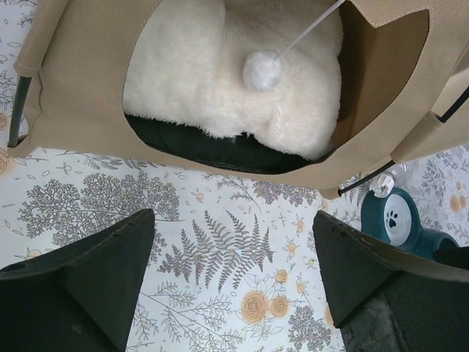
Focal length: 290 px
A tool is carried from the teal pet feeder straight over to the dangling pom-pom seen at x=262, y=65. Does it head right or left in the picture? Left
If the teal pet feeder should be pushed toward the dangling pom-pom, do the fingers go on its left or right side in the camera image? Right
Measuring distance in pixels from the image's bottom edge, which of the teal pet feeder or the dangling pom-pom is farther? The dangling pom-pom
